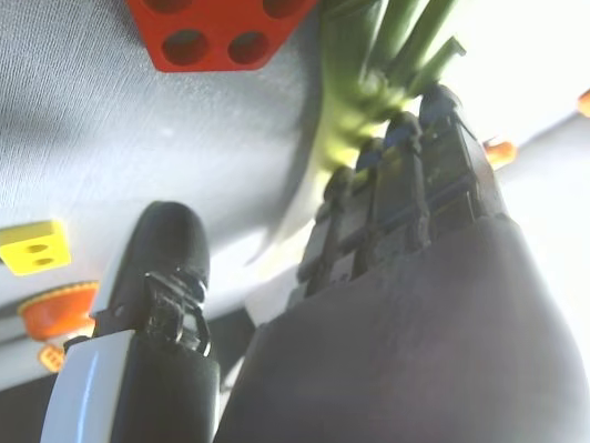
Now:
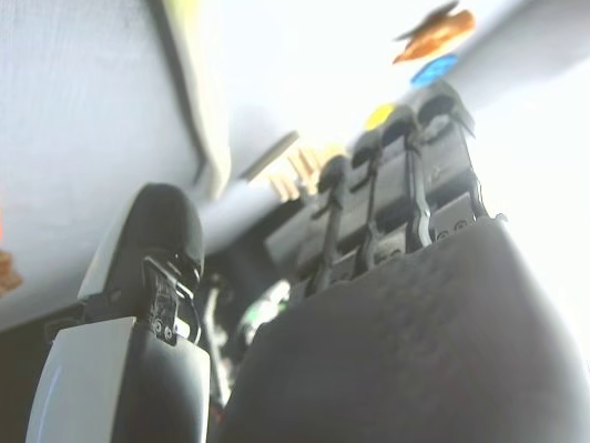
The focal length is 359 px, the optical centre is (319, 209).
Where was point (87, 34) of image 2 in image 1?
[245, 182]
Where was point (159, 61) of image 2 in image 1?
[279, 191]
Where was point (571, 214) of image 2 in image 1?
[589, 311]
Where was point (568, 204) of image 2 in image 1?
[586, 302]
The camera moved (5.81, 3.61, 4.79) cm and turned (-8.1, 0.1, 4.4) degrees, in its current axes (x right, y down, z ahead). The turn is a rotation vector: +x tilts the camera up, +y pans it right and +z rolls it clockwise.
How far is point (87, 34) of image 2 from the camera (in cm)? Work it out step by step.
Match in image 1: (245, 182)
Lens distortion: small
Corrected for the turn = (245, 182) rotated by (8.1, -0.1, -4.4) degrees = (239, 136)
Shift in x = 239 − 87 = 152 px
Pixels from centre = 239 − 319 = -80 px
Depth = (focal length × move right − pixels from centre × move ahead) ÷ shift = (359 × 5.81 − (-80) × 4.79) ÷ 152 = (2085.79 − (-383.2)) ÷ 152 = 2468.99 ÷ 152 = 16.2 cm
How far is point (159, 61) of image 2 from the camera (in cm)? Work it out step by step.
Match in image 1: (279, 191)
Lens distortion: small
Corrected for the turn = (279, 191) rotated by (8.1, -0.1, -4.4) degrees = (274, 143)
Shift in x = 274 − 159 = 115 px
Pixels from centre = 274 − 319 = -45 px
Depth = (focal length × move right − pixels from centre × move ahead) ÷ shift = (359 × 5.81 − (-45) × 4.79) ÷ 115 = (2085.79 − (-215.55)) ÷ 115 = 2301.34 ÷ 115 = 20.0 cm
